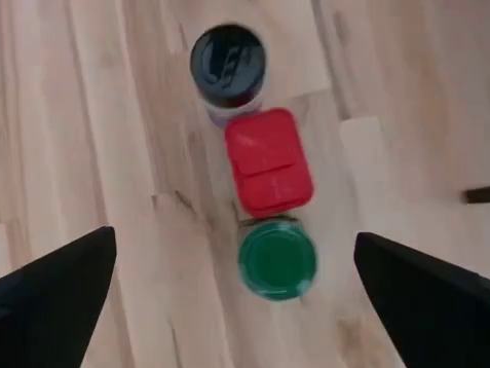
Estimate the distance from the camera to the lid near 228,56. Approx. 18.8 centimetres.
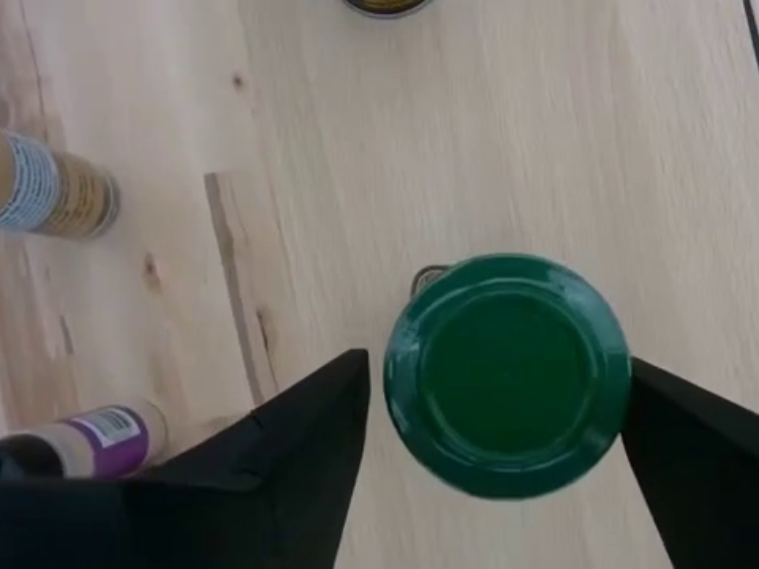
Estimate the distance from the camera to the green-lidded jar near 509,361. Approx. 9.1 centimetres.
